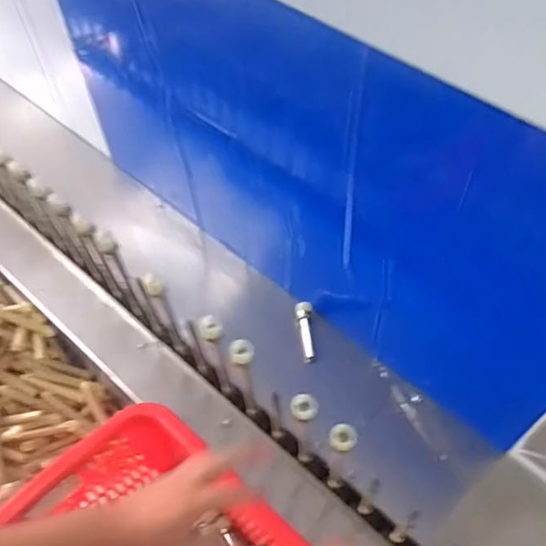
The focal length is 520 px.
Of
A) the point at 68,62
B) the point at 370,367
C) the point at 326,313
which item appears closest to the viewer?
the point at 370,367

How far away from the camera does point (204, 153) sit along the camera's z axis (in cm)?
112.6

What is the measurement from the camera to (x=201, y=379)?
0.764 metres

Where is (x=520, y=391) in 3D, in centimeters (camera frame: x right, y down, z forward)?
(39.7, 19.0, 79.8)

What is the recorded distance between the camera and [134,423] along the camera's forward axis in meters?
0.714

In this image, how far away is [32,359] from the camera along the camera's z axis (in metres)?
0.848

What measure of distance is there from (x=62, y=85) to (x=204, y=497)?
4.493 ft

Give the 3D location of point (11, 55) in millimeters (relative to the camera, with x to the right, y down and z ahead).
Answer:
(-701, -578, 1544)

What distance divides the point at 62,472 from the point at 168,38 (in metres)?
0.940

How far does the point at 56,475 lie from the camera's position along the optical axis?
67.8 cm

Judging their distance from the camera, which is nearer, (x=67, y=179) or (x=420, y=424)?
(x=420, y=424)

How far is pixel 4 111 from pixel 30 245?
36.8 centimetres

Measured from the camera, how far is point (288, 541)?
0.613 metres

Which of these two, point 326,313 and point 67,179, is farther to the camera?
point 67,179

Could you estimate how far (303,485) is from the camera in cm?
78.6

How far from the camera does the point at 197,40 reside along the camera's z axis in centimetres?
115.6

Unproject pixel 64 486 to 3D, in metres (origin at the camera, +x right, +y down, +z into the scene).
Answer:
(-0.273, 0.282, 0.678)

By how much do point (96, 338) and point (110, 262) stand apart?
40.1 centimetres

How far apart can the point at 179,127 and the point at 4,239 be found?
1.320 feet

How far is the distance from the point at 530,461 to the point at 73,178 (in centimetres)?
111.7

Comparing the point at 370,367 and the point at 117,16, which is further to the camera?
the point at 117,16

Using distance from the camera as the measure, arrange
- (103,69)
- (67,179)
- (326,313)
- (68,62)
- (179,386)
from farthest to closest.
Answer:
(68,62)
(67,179)
(103,69)
(179,386)
(326,313)

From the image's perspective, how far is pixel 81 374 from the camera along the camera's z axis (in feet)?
2.815
